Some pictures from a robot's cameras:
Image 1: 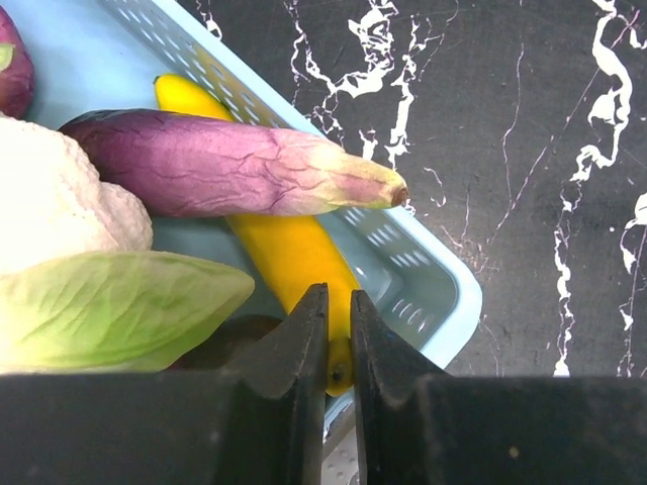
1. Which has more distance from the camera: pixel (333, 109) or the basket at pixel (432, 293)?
Pixel (333, 109).
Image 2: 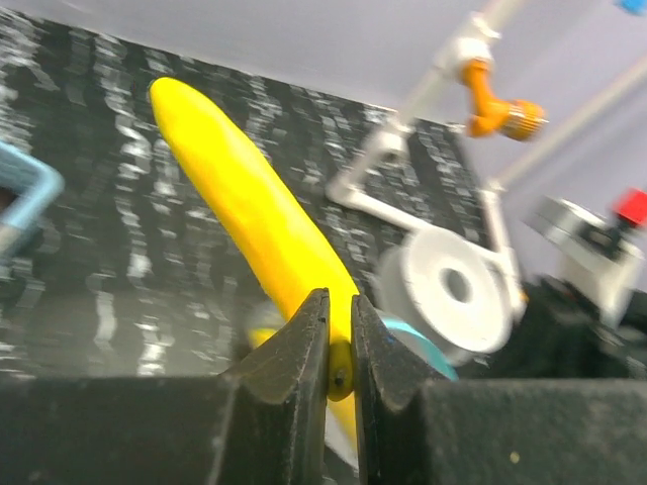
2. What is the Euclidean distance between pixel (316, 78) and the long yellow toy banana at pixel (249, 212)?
66.6 cm.
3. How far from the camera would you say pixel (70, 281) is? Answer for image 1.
12.1 cm.
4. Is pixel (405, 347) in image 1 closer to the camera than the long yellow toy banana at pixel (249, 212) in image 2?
Yes.
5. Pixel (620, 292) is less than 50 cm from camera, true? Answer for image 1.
Yes.
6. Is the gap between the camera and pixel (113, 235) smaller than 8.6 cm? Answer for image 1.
No.
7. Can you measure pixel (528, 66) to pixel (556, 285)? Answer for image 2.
81.7 cm.
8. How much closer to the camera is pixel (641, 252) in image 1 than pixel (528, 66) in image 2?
69.1 cm.
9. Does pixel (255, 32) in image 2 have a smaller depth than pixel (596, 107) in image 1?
No.
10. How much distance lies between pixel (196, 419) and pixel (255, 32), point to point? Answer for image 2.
74.0 cm.
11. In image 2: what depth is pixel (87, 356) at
40.5 cm.
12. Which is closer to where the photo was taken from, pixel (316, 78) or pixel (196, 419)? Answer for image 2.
Pixel (196, 419).
